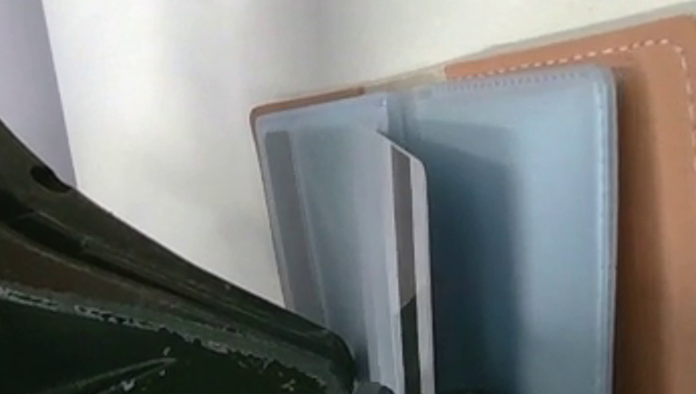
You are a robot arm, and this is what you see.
Seen from the camera, the surface at (536, 117) lies at a depth of 4.7 inches.
Of the surface at (501, 362) and the surface at (139, 266), the more distant from the viewpoint is the surface at (139, 266).
Relative to the camera, the surface at (244, 161) sits at a depth of 10.8 inches.
The distance from the camera to the surface at (658, 67) is 4.0 inches.
The surface at (415, 79) sits 6.6 inches from the camera.
The camera is separated from the surface at (363, 89) by 7.4 inches.
Taking depth into account, the surface at (363, 89) and the surface at (415, 79) are 0.9 inches apart.
